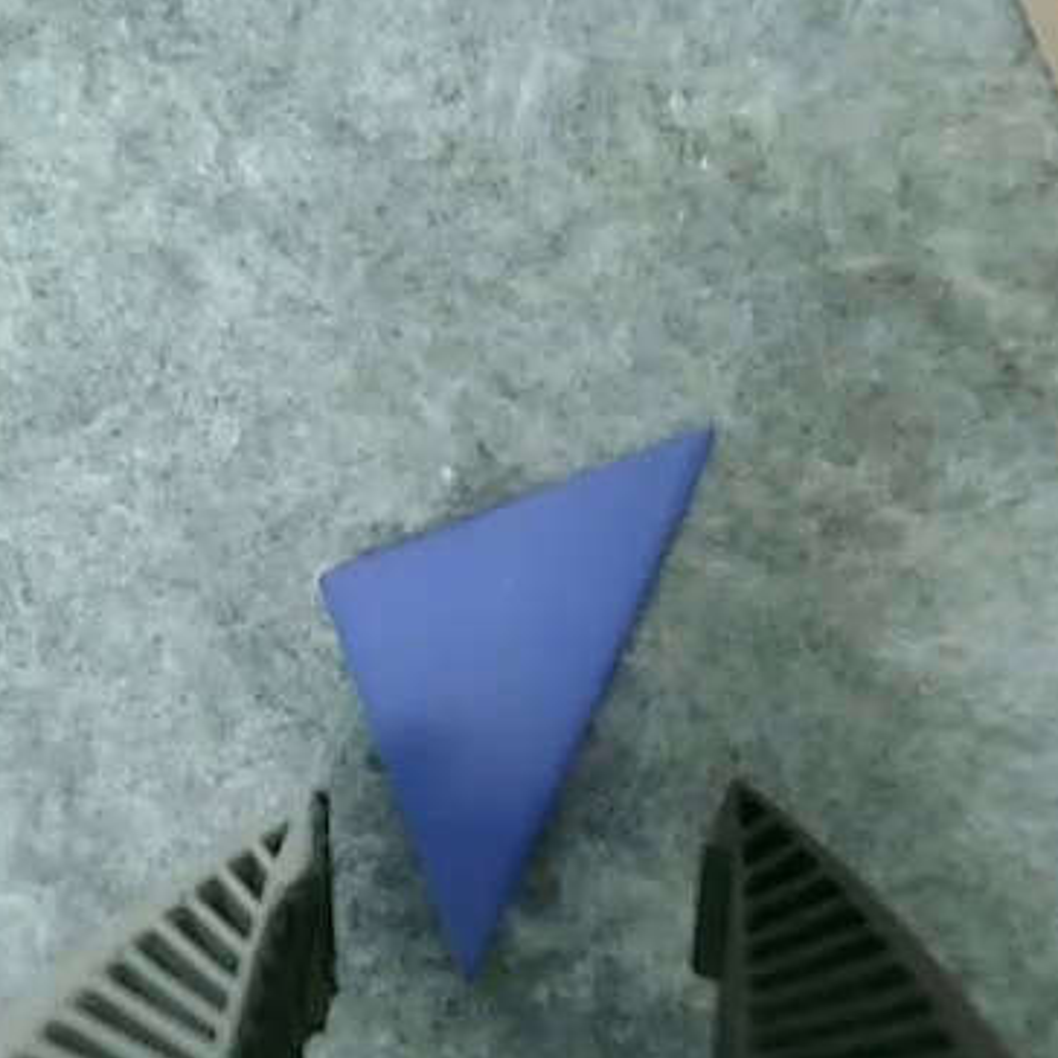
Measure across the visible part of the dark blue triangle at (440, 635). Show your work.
True size ≈ 3.0 cm
Opposite edges: (320, 582), (601, 708)
Size in the image = √((601 − 320)² + (708 − 582)²) = 308 px
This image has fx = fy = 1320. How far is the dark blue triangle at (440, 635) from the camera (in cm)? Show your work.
Depth = focal length × true size ÷ size in the image = 1320 × 3.0 ÷ 308 = 12.9 cm
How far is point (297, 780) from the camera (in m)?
0.13
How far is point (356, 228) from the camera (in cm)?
13.8
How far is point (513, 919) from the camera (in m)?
0.13
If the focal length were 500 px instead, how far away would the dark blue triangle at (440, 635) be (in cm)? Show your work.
Depth = focal length × true size ÷ size in the image = 500 × 3.0 ÷ 308 = 4.9 cm
